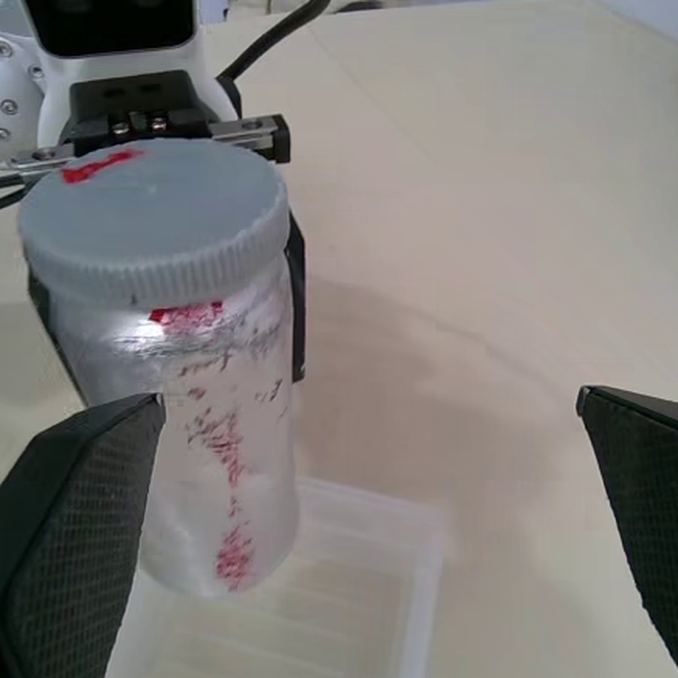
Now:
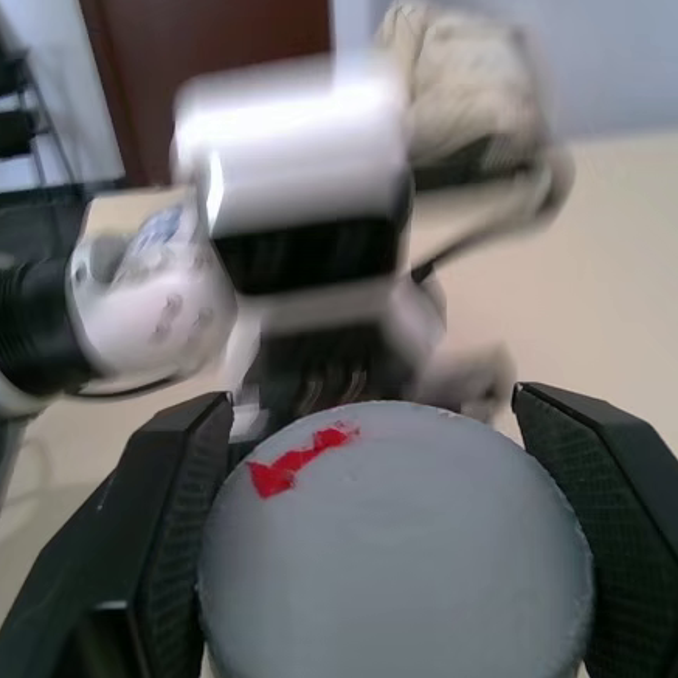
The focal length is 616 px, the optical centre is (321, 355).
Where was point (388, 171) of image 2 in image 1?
out of view
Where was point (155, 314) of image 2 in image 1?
out of view
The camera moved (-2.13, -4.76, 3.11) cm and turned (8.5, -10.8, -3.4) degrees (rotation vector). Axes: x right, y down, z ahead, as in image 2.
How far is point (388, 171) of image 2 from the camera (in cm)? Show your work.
In image 1: out of view, so can't triangulate
Depth ~ 11.3 cm
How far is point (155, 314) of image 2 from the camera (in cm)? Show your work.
In image 1: out of view, so can't triangulate
Depth ~ 21.7 cm
